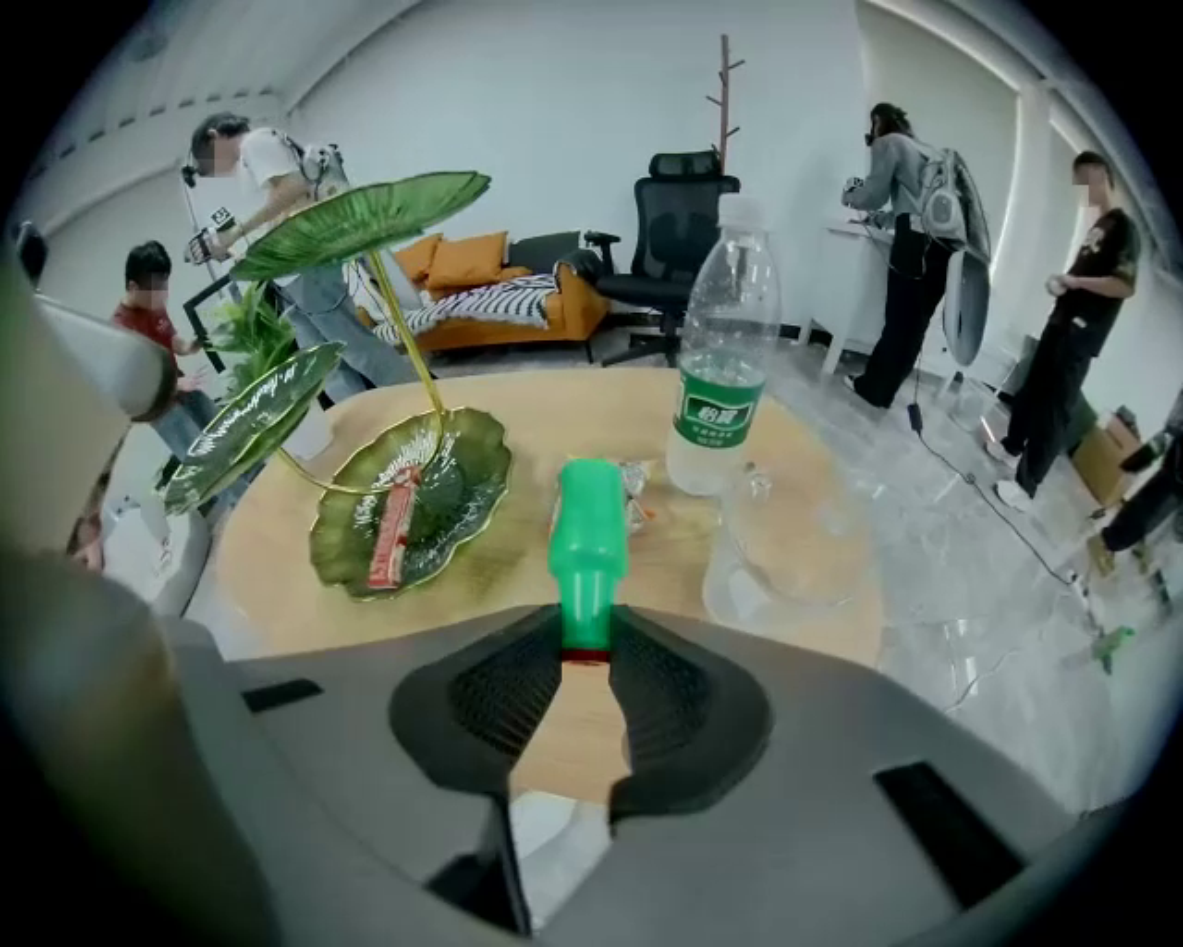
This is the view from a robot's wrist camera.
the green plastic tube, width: It measures about 3.4 cm.
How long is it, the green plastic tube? I'd put the green plastic tube at 9.0 cm.
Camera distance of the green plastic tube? 12.0 cm, roughly.
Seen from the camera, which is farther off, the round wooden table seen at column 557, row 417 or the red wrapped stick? Looks like the round wooden table.
